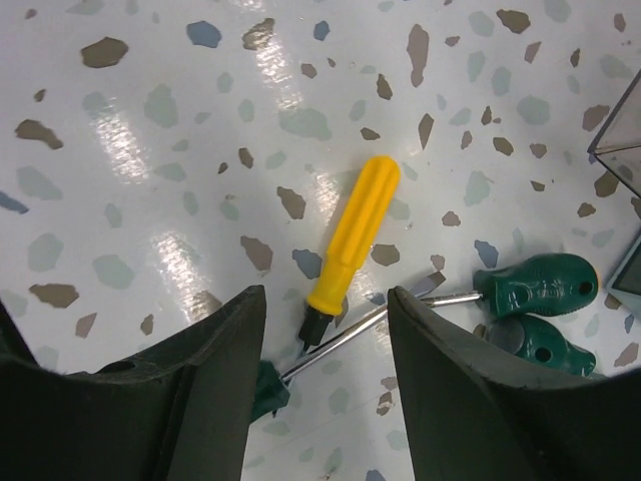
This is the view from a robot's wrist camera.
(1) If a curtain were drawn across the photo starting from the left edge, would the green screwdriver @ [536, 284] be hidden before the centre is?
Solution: No
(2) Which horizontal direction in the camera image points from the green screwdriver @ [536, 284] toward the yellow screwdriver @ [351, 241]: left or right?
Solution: Left
